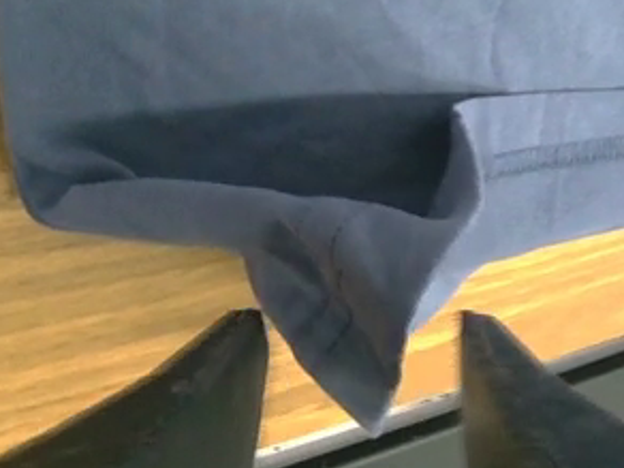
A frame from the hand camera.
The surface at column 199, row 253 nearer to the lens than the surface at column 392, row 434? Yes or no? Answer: Yes
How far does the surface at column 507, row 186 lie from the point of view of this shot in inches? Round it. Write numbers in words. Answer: Nine inches
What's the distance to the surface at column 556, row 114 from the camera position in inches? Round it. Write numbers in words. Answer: Nine inches
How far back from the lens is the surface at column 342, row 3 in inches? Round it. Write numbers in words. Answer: Seven inches
